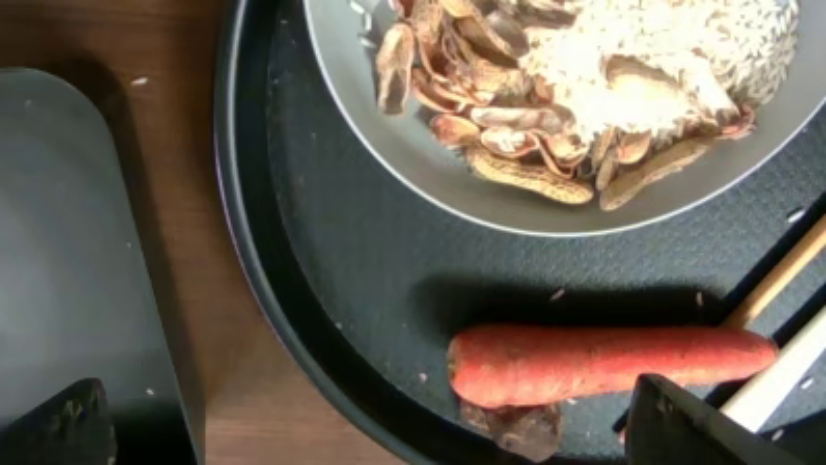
Q: Can you tell me the distance from the gripper's fingers to the carrot at (613, 362)? No need to be exact.
A: Approx. 194 millimeters
